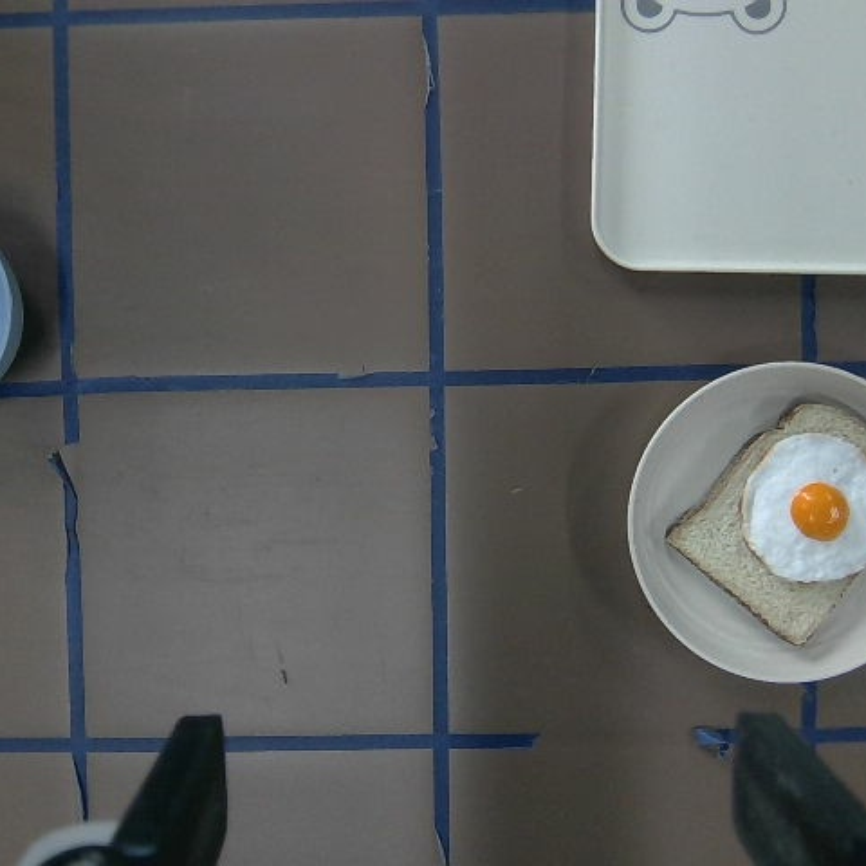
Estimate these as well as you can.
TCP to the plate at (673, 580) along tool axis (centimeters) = 36.6
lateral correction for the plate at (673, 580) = right
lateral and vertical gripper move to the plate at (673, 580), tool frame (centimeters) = right: 15.4; down: 7.5
